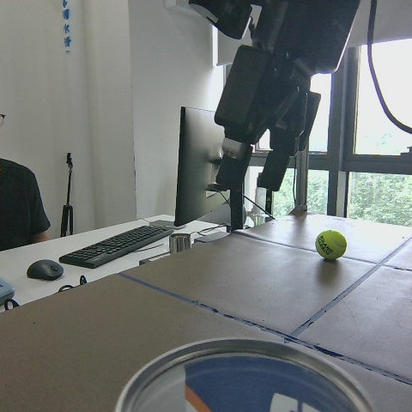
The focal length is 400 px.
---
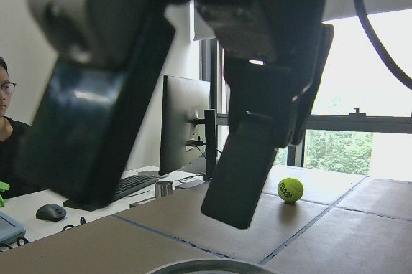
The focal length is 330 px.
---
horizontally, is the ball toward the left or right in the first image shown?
Right.
